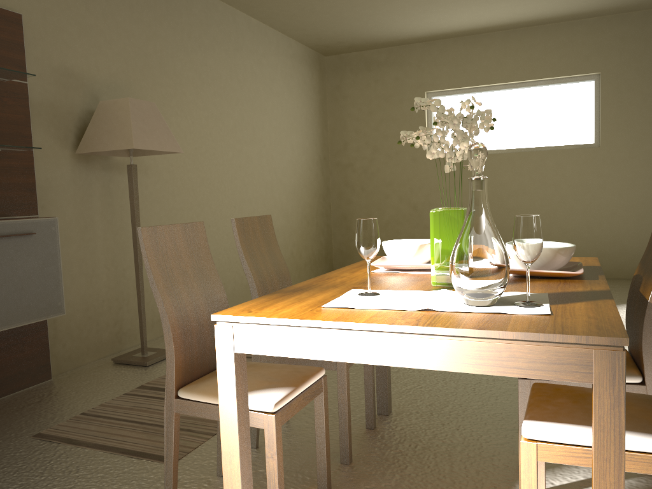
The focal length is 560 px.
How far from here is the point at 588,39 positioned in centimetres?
645

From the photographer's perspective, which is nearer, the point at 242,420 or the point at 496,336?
the point at 496,336

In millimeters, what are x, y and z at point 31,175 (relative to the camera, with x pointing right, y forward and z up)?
(-1804, 3459, 423)

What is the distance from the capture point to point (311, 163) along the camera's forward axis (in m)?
7.29

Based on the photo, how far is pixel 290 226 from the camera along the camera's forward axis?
6.76 meters

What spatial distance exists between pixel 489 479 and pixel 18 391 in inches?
108

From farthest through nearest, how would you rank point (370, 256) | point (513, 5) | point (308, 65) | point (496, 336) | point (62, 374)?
1. point (308, 65)
2. point (513, 5)
3. point (62, 374)
4. point (370, 256)
5. point (496, 336)

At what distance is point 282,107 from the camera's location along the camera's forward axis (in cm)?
656

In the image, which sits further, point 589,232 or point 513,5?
point 589,232

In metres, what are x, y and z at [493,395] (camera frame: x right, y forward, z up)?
(0.89, 3.02, -0.81)

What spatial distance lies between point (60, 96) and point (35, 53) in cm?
29

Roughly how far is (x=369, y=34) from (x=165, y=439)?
5.85 meters

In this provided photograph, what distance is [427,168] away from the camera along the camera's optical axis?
7.32 m

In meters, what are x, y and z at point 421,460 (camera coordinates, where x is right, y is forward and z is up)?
(0.39, 2.32, -0.89)

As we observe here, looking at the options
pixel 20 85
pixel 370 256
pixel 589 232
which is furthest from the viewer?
pixel 589 232

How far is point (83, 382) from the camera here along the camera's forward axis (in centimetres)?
351

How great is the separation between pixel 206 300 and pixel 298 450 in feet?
2.79

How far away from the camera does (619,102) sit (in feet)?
21.0

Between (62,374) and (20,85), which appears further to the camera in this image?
(62,374)

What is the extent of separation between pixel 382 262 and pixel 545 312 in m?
1.00

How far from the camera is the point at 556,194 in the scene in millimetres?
6742

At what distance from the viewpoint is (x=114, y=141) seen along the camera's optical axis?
143 inches

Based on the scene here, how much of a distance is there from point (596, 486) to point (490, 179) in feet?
20.2
